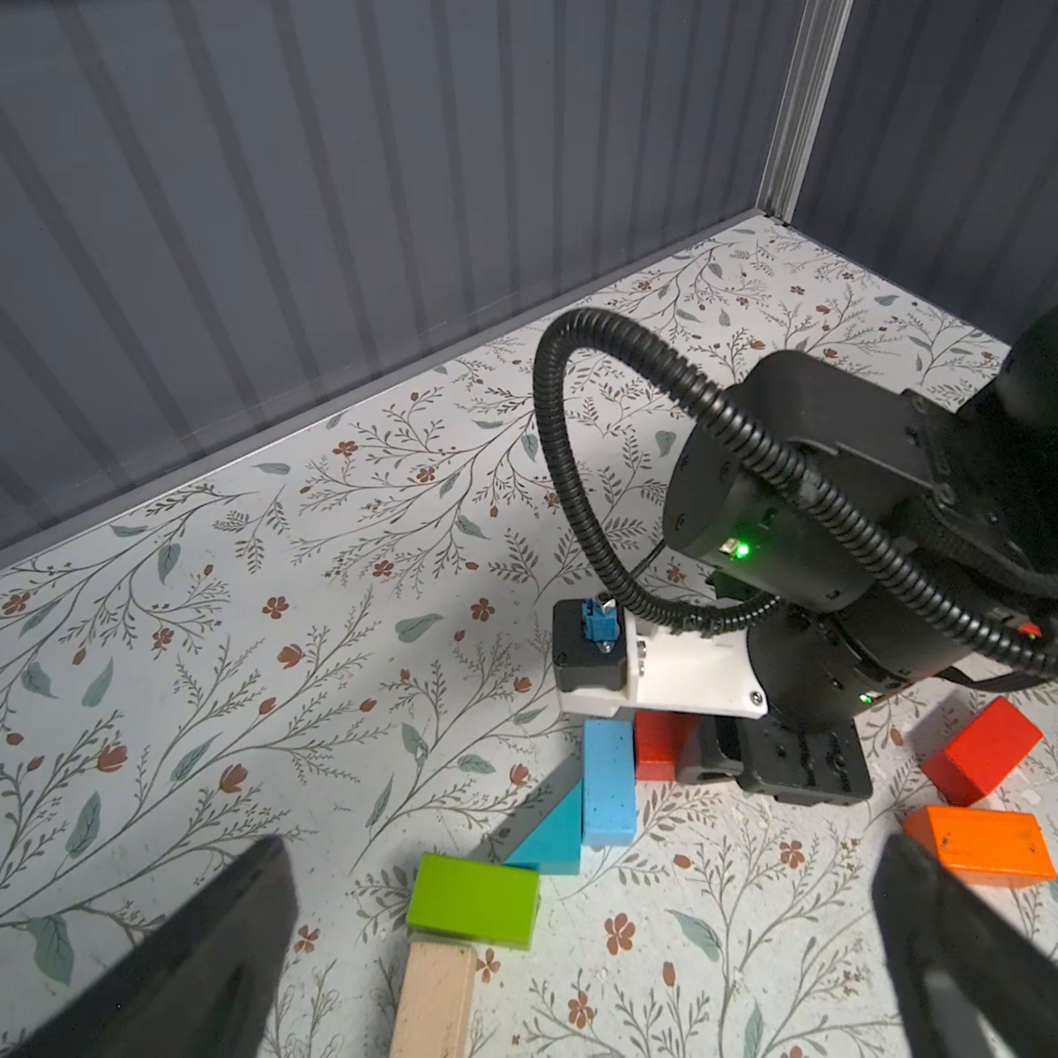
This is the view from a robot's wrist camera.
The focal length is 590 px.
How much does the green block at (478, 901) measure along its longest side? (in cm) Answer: About 5.9cm
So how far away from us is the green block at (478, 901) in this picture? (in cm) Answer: About 28.3cm
